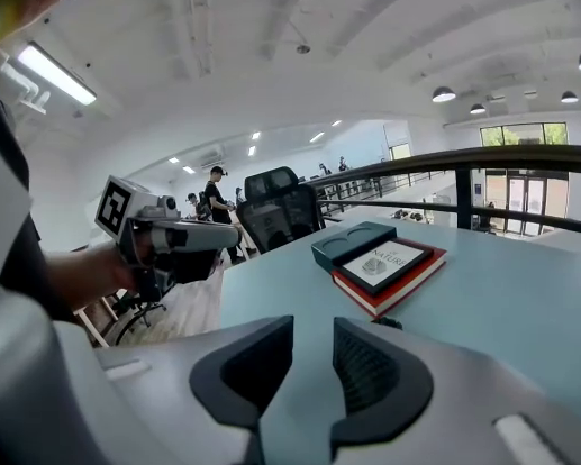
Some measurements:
Need the farther of point (303, 364) and point (465, 220) from the camera.
point (465, 220)

From where the camera stands, is point (421, 240) or point (198, 108) closer?
point (421, 240)

Depth check: is point (200, 249) in front of point (401, 138) from the camera's point of view? (yes/no)
yes

Checking: how far is point (311, 365) from my camera right now?
about 235 mm

how far is point (465, 220) from point (421, 240) in real life
about 266 mm

Compute the norm of the vector from point (200, 249) to point (311, 365).
about 246 mm

